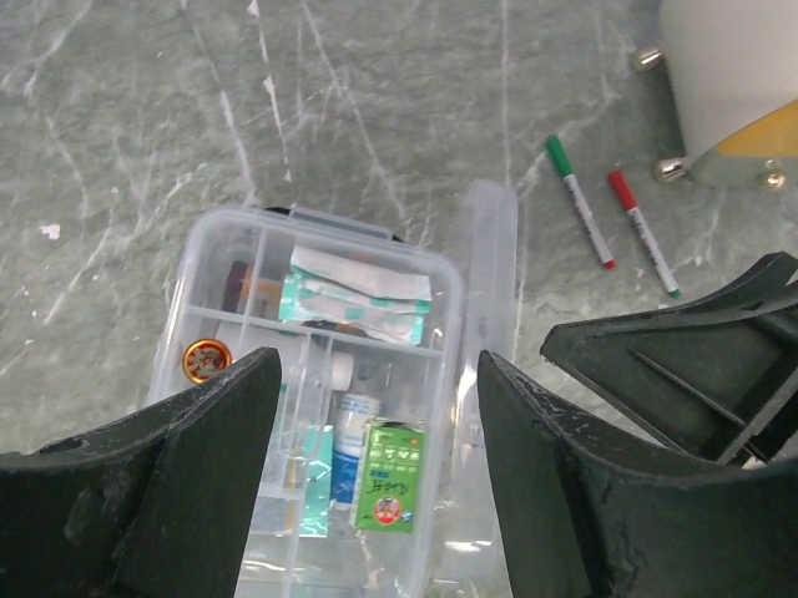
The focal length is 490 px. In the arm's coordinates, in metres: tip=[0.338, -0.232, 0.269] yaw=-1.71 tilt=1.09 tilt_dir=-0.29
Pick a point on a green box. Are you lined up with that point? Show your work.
Green box: at (389, 472)
Where the gripper would land if lowered vertically: (320, 384)
Error right in the picture ≈ 0.030 m
Error up in the picture ≈ -0.051 m
Picture right, in the arm's axes = (cos(yaw), sin(yaw)) = (cos(-1.71), sin(-1.71)) = (-0.139, -0.990)
Picture up, in the arm's axes = (-sin(yaw), cos(yaw)) = (0.990, -0.139)
Move = error right · picture right + error up · picture up = 0.030 · (-0.139, -0.990) + (-0.051) · (0.990, -0.139) = (-0.055, -0.023) m
Goal = tip + move = (0.338, -0.232) + (-0.055, -0.023) = (0.283, -0.255) m
Length of the move = √((-0.055)² + (-0.023)²) = 0.060 m
Lined up (within 0.02 m)? 0.060 ≥ 0.02, so no
